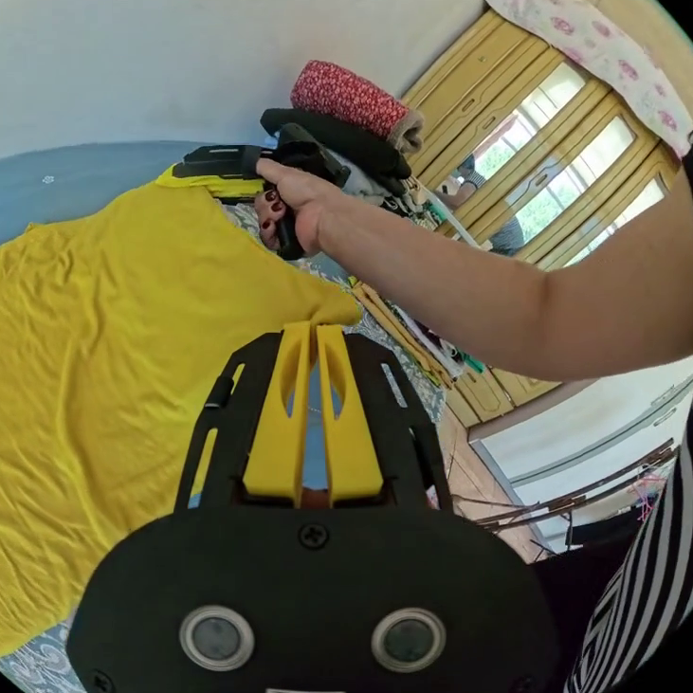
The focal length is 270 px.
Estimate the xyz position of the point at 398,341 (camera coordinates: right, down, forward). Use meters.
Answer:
(0.143, -0.013, 0.724)

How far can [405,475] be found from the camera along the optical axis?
6.7cm

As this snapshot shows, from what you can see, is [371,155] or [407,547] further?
[371,155]

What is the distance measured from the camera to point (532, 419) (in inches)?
63.10

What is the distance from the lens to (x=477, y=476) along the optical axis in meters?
1.884

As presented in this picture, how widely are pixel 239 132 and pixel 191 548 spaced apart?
1103 millimetres

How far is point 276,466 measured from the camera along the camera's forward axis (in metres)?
0.066

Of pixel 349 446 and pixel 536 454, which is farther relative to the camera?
pixel 536 454

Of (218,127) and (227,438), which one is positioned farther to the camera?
(218,127)

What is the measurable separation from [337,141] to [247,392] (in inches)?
32.32

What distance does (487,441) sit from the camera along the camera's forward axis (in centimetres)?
188.6

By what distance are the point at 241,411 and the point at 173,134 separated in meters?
0.984

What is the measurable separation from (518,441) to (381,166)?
2067mm

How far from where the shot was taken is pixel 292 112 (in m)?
0.631

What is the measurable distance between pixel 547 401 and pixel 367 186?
5.716ft

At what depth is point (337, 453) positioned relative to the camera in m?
0.071

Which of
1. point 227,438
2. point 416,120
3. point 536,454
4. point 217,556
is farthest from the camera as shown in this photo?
point 536,454

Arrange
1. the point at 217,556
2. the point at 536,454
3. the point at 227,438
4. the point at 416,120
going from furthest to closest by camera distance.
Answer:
the point at 536,454
the point at 416,120
the point at 227,438
the point at 217,556

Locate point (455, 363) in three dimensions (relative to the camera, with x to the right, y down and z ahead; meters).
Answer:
(0.319, 0.051, 0.747)

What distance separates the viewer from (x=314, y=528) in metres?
0.050

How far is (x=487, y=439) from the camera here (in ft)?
6.146

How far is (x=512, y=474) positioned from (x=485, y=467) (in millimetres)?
300

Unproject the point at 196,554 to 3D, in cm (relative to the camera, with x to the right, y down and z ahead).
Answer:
(-3.0, 4.5, 4.0)
